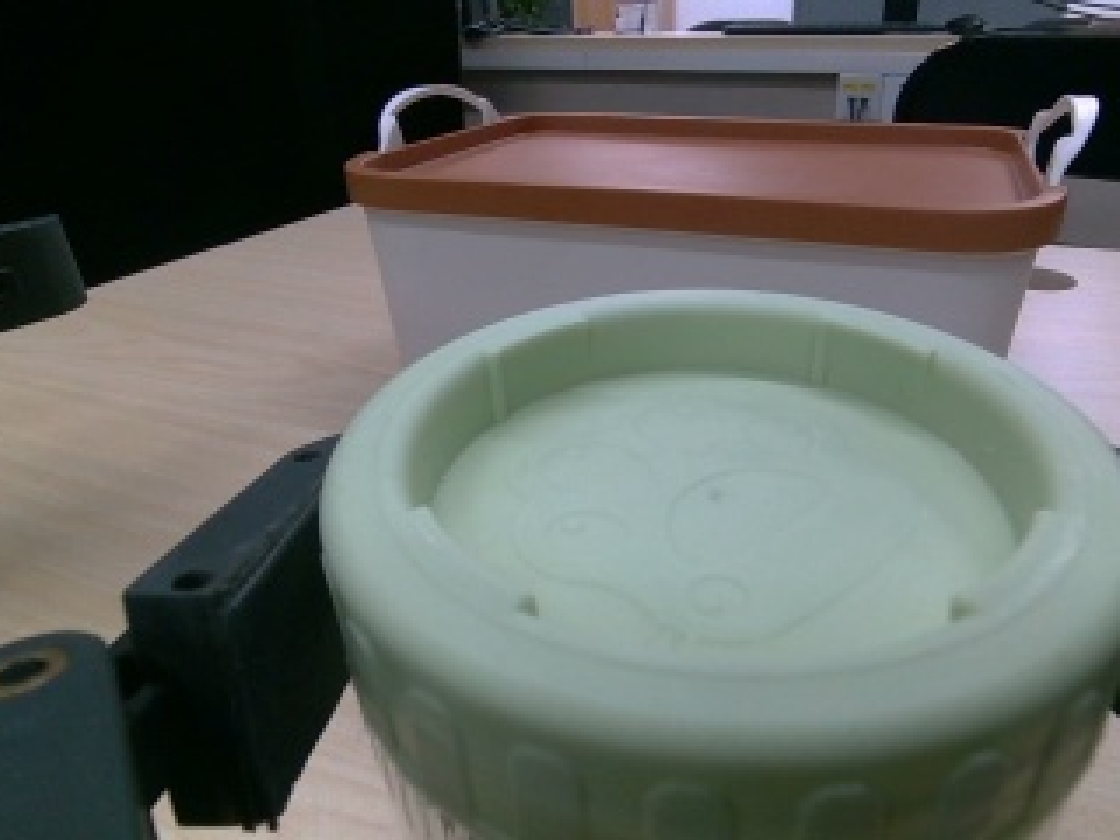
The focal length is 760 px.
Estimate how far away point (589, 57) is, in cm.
163.2
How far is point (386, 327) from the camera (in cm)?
41.1
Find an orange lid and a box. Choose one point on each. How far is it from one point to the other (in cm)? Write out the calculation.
Orange lid: pixel (957, 166), depth ≈ 30.4 cm
Box: pixel (537, 211), depth ≈ 25.7 cm
Gap in the image plane ≈ 16.6 cm
Depth gap = 30.4 - 25.7 = 4.7 cm
Distance = √(gap in the image plane² + depth gap²) = √(16.6² + 4.7²) = 17.3 cm
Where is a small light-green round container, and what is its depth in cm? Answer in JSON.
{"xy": [740, 551], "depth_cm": 7.9}
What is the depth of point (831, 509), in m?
0.084
